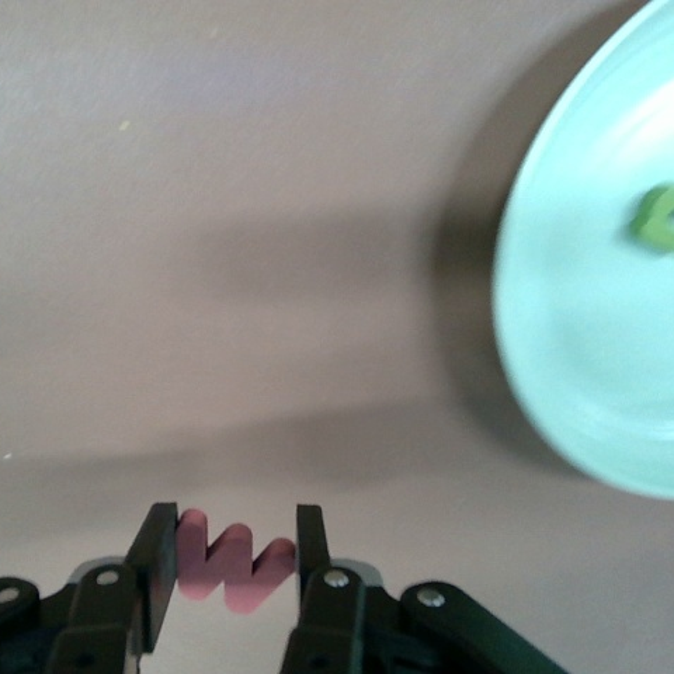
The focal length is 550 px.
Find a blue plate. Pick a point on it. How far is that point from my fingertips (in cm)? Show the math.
Where the fingertips would meet: pixel (238, 537), depth ~ 16.4 cm
Blue plate: pixel (610, 319), depth ~ 21.7 cm
Forward = object depth - fingertip depth = 21.7 - 16.4 = 5.3 cm
Right of the fingertips ~ 14.6 cm
Down from the fingertips ~ -6.8 cm
Straight-line distance = sqrt(forward**2 + right**2 + down**2) = sqrt(5.3**2 + 14.6**2 + (-6.8)**2) = 17.0 cm
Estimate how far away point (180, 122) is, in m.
0.191
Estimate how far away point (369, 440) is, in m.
0.231
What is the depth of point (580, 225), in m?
0.205
